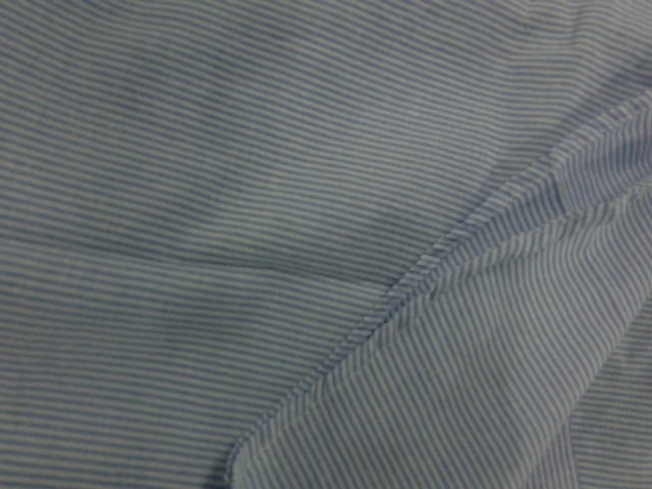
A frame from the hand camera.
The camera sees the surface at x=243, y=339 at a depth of 15 centimetres.
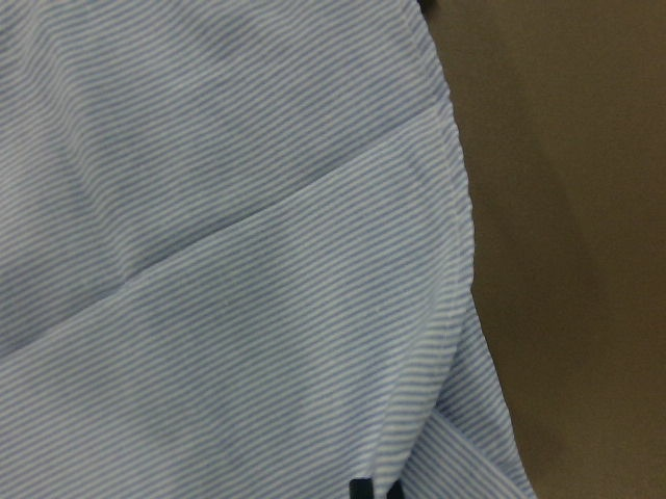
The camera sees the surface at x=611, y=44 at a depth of 18 centimetres.
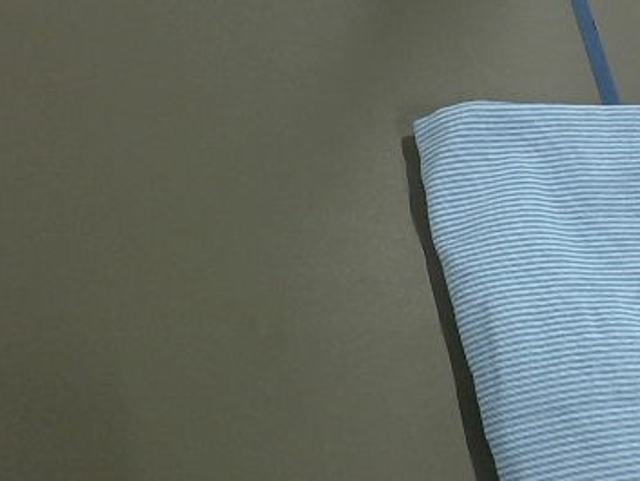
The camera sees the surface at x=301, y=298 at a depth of 31 centimetres.
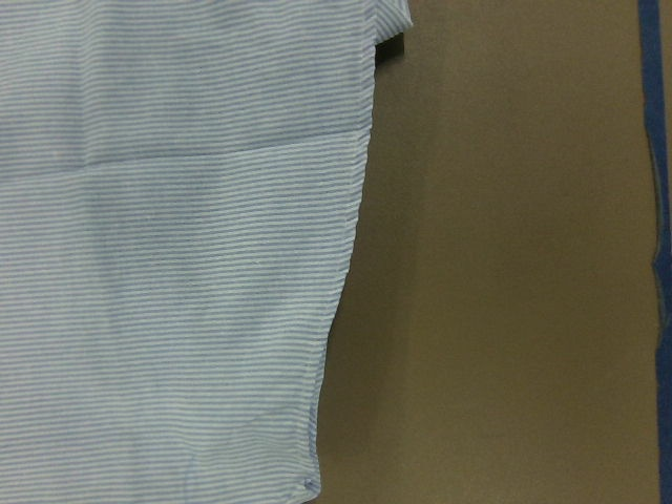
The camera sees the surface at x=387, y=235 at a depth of 22 centimetres.
